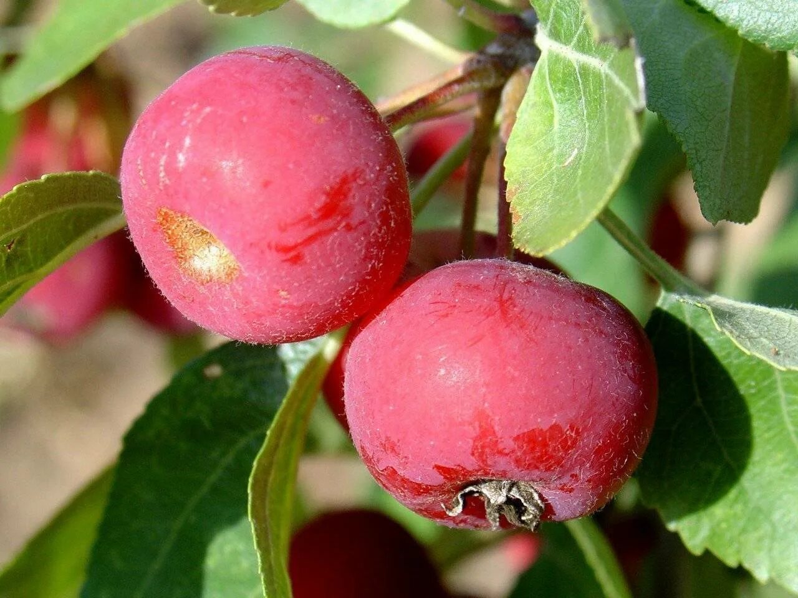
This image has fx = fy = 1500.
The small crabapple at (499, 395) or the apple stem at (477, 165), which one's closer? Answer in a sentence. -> Between the apple stem at (477, 165) and the small crabapple at (499, 395), the one closer to the camera is the small crabapple.
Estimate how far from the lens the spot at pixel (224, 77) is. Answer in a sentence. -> From the viewpoint of this photo, the spot at pixel (224, 77) is 14 cm away.
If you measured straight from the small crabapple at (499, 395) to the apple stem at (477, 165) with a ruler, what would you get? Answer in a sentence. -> Going straight from the small crabapple at (499, 395) to the apple stem at (477, 165) covers 3 cm.
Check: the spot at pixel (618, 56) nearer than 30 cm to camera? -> Yes.
